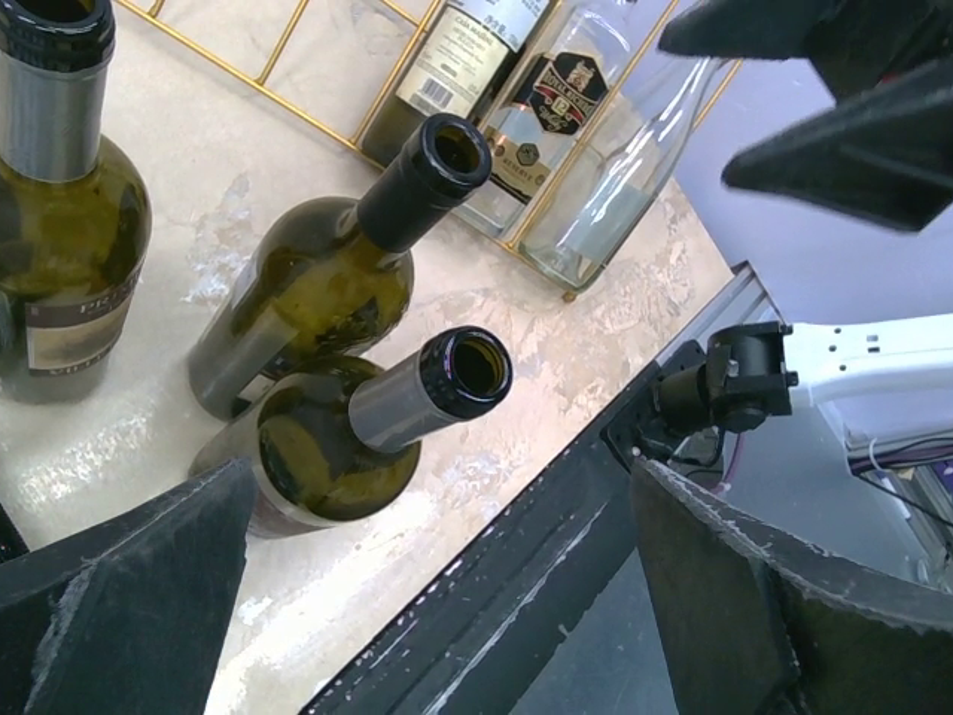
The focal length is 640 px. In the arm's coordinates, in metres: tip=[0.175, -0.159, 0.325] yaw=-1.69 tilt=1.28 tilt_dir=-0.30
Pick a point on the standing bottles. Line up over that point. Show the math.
Standing bottles: pixel (328, 285)
Where the gripper would land: (191, 561)
Offset right in the picture ≈ 0.005 m
Offset up in the picture ≈ 0.101 m
Picture right, in the arm's axes = (cos(yaw), sin(yaw)) = (cos(-1.69), sin(-1.69)) = (-0.119, -0.993)
Picture up, in the arm's axes = (-sin(yaw), cos(yaw)) = (0.993, -0.119)
Move = offset right × picture right + offset up × picture up = 0.005 × (-0.119, -0.993) + 0.101 × (0.993, -0.119) = (0.100, -0.017) m
Goal = tip + move = (0.175, -0.159) + (0.100, -0.017) = (0.275, -0.176) m
Distance to move = √(0.100² + (-0.017)²) = 0.101 m
Lined up before moving (within 0.02 m)? 0.101 ≥ 0.02, so no
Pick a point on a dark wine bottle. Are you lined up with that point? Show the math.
Dark wine bottle: pixel (466, 51)
Where the gripper would land: (191, 561)
Offset right in the picture ≈ 0.117 m
Offset up in the picture ≈ 0.373 m
Picture right, in the arm's axes = (cos(yaw), sin(yaw)) = (cos(-1.69), sin(-1.69)) = (-0.119, -0.993)
Picture up, in the arm's axes = (-sin(yaw), cos(yaw)) = (0.993, -0.119)
Move = offset right × picture right + offset up × picture up = 0.117 × (-0.119, -0.993) + 0.373 × (0.993, -0.119) = (0.356, -0.161) m
Goal = tip + move = (0.175, -0.159) + (0.356, -0.161) = (0.531, -0.320) m
Distance to move = √(0.356² + (-0.161)²) = 0.391 m
Lined up (within 0.02 m)? 0.391 ≥ 0.02, so no
